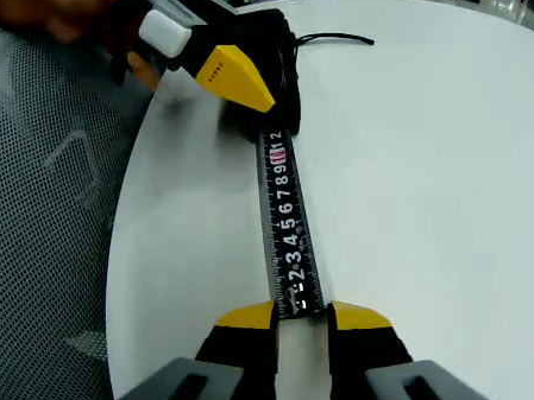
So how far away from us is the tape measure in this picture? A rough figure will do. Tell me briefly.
Approximately 12 cm.

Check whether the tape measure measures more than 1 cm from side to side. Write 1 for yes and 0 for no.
1

